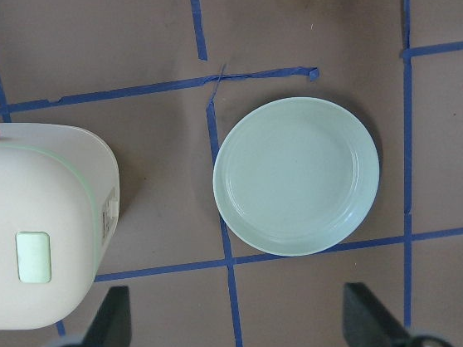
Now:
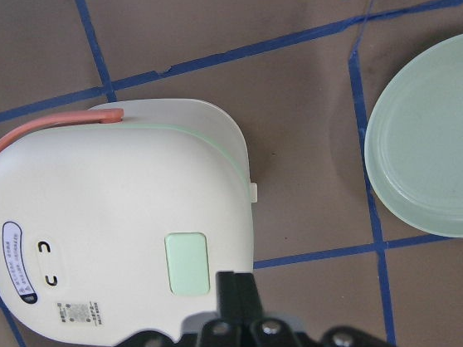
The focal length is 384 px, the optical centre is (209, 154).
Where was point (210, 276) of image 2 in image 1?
[51, 268]
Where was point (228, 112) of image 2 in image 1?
[108, 140]
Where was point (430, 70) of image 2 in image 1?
[264, 122]
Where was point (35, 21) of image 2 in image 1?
out of view
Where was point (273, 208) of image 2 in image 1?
[143, 225]
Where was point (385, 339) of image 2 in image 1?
[234, 343]
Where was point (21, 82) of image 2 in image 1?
out of view
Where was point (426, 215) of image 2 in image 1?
[263, 237]
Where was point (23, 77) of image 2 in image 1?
out of view
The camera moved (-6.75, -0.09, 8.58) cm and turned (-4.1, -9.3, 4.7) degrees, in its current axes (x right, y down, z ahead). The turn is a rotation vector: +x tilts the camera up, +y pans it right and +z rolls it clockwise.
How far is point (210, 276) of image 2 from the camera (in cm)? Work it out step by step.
Same point in image 1: (51, 268)
Lens distortion: small
Without the rotation = (51, 268) rotated by (4.1, 9.3, -4.7) degrees = (130, 243)
Parallax in x = 130 - 210 = -80 px
Pixels from centre = 130 - 209 = -79 px
Depth = (focal length * move right - pixels from centre * move ahead) / parallax = (384 * (-6.75) - (-79) * 8.58) / (-80) = (-2592 - (-677.82)) / (-80) = -1914.18 / (-80) = 23.9 cm
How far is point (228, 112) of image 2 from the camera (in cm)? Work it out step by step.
Same point in image 1: (108, 140)
Lens distortion: small
Without the rotation = (108, 140) rotated by (4.1, 9.3, -4.7) degrees = (170, 119)
Parallax in x = 170 - 228 = -58 px
Pixels from centre = 170 - 209 = -39 px
Depth = (focal length * move right - pixels from centre * move ahead) / parallax = (384 * (-6.75) - (-39) * 8.58) / (-58) = (-2592 - (-334.62)) / (-58) = -2257.38 / (-58) = 38.9 cm
